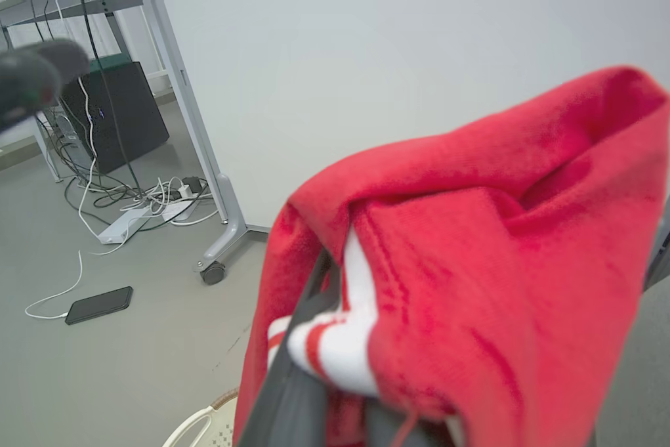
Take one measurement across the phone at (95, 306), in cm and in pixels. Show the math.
Real span: about 16.7 cm
Edges: (68, 314), (131, 296)
Span in the image = sqrt((131 - 68)^2 + (314 - 296)^2) = 66 px
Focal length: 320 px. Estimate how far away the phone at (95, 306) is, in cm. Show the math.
Depth = focal length * real span / span in the image = 320 * 16.7 / 66 = 81.0 cm
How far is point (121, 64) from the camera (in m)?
1.638
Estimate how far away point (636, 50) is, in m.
0.420
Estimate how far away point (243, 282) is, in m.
0.864
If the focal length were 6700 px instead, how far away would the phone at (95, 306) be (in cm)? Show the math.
Depth = focal length * real span / span in the image = 6700 * 16.7 / 66 = 1695.3 cm
